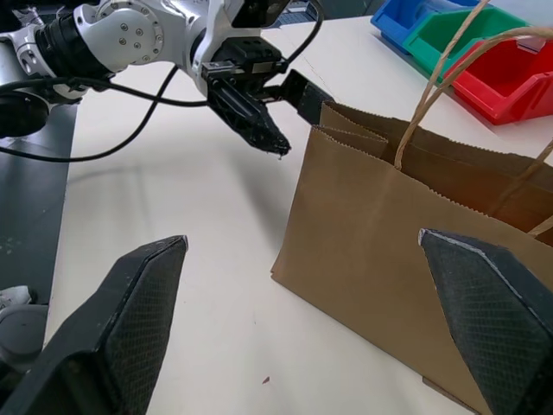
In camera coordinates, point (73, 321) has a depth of 0.062 meters.
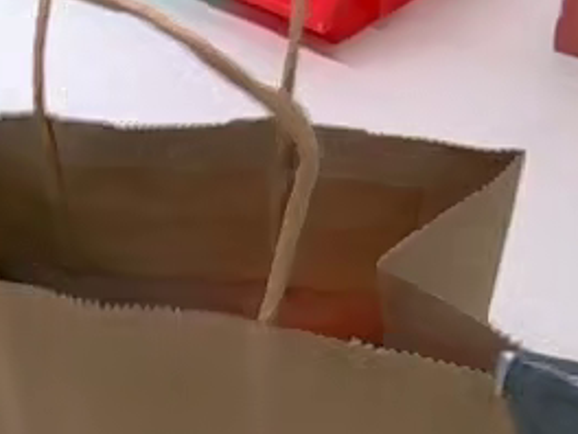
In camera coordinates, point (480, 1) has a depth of 0.645 meters.
